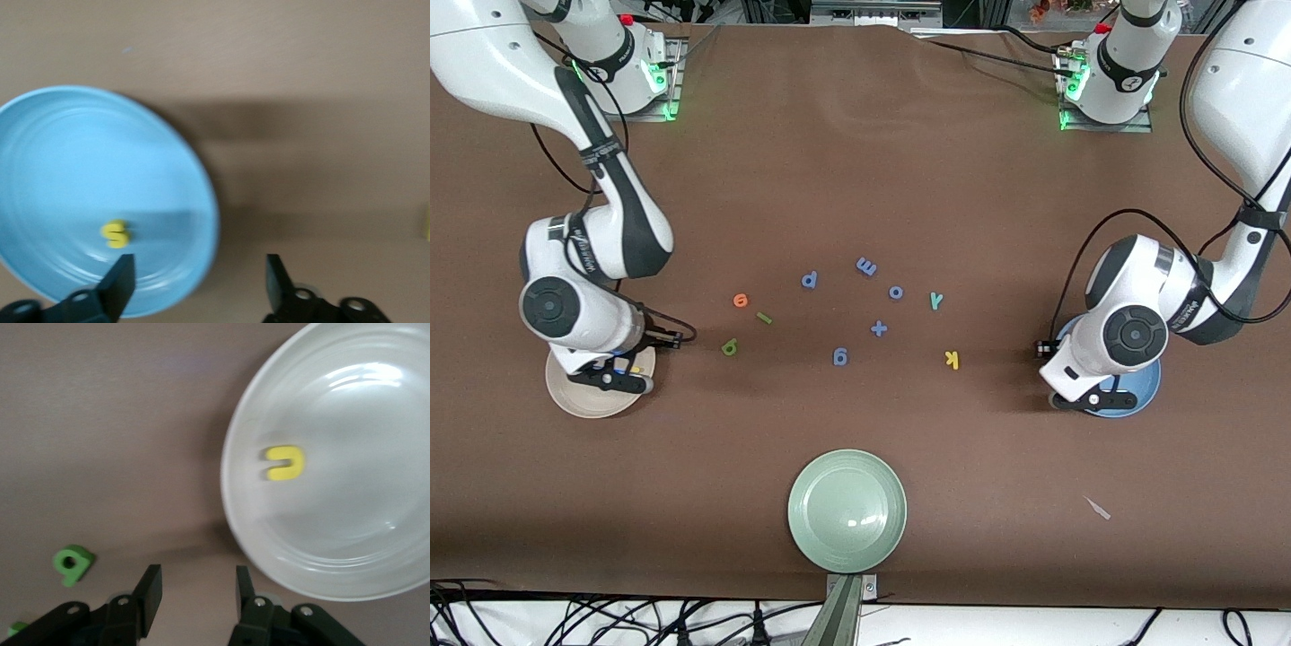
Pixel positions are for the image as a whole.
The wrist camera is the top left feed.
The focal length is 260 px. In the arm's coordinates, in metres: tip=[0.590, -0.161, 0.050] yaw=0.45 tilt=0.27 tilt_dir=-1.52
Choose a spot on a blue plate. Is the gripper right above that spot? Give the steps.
Blue plate: pixel (60, 168)
Where the gripper would land: (207, 232)
Gap right in the picture ≈ -0.120 m
Gap up in the picture ≈ 0.044 m
Picture right, in the arm's axes = (cos(yaw), sin(yaw)) = (cos(0.45), sin(0.45)) = (0.900, 0.435)
Picture up, in the arm's axes = (-sin(yaw), cos(yaw)) = (-0.435, 0.900)
Move = gap right × picture right + gap up × picture up = -0.120 × (0.900, 0.435) + 0.044 × (-0.435, 0.900) = (-0.127, -0.013) m
Target = tip + move = (0.590, -0.161) + (-0.127, -0.013) = (0.463, -0.174) m
Distance to move = √((-0.127)² + (-0.013)²) = 0.128 m
Lined up (within 0.02 m)? 0.128 ≥ 0.02, so no
